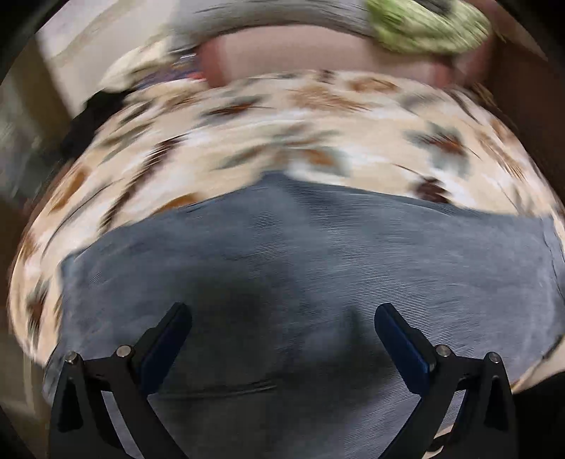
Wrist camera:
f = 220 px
Give a pixel on any pants, and its distance along the optical axis in millimeters. Format: JSON
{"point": [300, 265], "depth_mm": 156}
Where in the image do you see a leaf-print bedspread, and how far from the camera (in millimeters)? Format: JSON
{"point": [282, 134], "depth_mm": 276}
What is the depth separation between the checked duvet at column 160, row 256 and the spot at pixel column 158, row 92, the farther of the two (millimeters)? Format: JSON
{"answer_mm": null}
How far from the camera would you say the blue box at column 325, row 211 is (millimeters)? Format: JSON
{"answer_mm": null}
